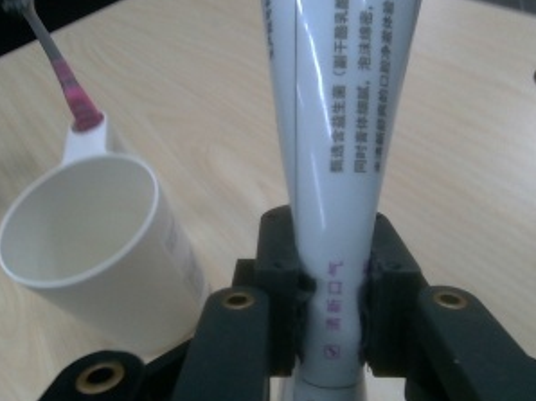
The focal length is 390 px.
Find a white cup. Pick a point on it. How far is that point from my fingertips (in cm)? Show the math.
Where the fingertips would meet: at (314, 232), depth ≈ 11.2 cm
White cup: at (94, 249), depth ≈ 23.0 cm
Ahead = object depth − fingertip depth = 23.0 − 11.2 = 11.8 cm
Right of the fingertips ≈ -12.0 cm
Down from the fingertips ≈ 1.6 cm
Straight-line distance = √(ahead² + right² + down²) = √(11.8² + (-12.0)² + 1.6²) = 16.9 cm
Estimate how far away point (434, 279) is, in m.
0.24
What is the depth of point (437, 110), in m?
0.33
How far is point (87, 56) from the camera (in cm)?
47.1
